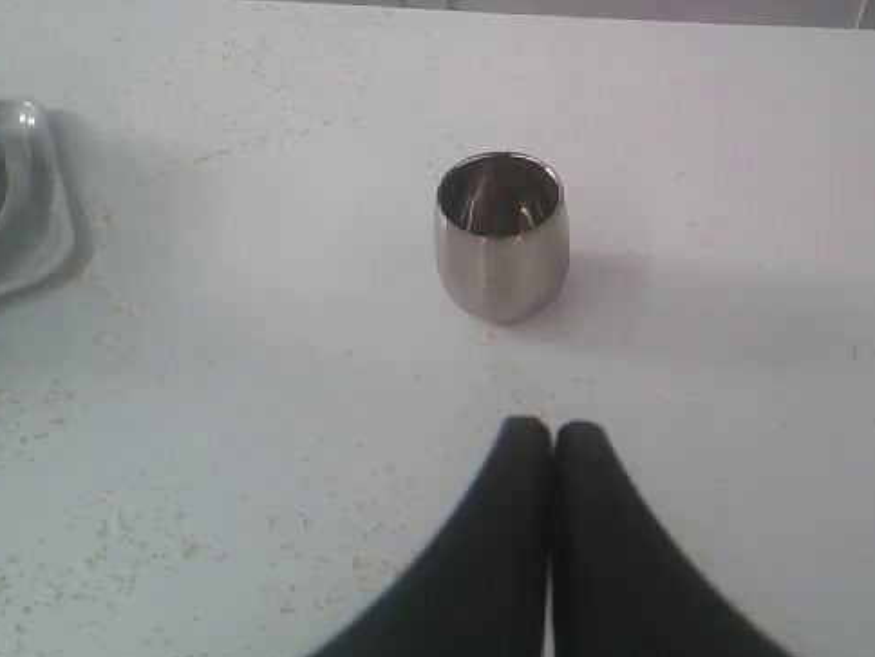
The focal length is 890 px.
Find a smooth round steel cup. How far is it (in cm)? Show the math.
Position in the image: (501, 219)
Edge pixels: (501, 152), (501, 323)
Span in the image = 323 - 152 = 171 px
Actual span ≈ 9.3 cm
Distance from the camera = focal length * actual span / span in the image = 890 * 9.3 / 171 = 48.4 cm
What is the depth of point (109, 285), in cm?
52.5
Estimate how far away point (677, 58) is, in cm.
67.8
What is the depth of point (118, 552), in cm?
41.1
